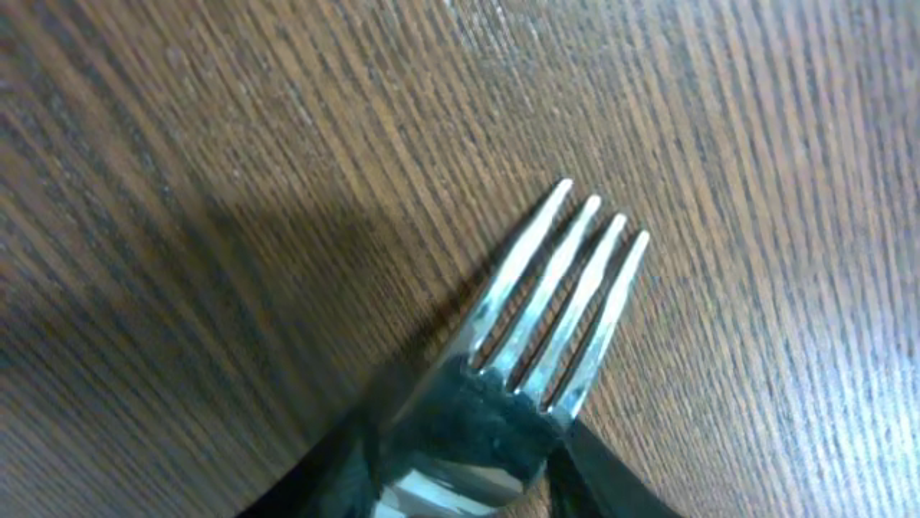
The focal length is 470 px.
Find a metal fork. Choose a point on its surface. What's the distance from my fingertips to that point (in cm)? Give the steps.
Where the fingertips would meet: at (454, 428), depth ≈ 9.5 cm
Metal fork: at (470, 436), depth ≈ 8.0 cm
Ahead = object depth - fingertip depth = 8.0 - 9.5 = -1.5 cm
Right of the fingertips ≈ 0.3 cm
Down from the fingertips ≈ -0.4 cm
Total distance = √(ahead² + right² + down²) = √((-1.5)² + 0.3² + (-0.4)²) = 1.6 cm
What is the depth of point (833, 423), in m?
0.095
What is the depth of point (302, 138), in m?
0.076
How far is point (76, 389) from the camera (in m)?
0.095
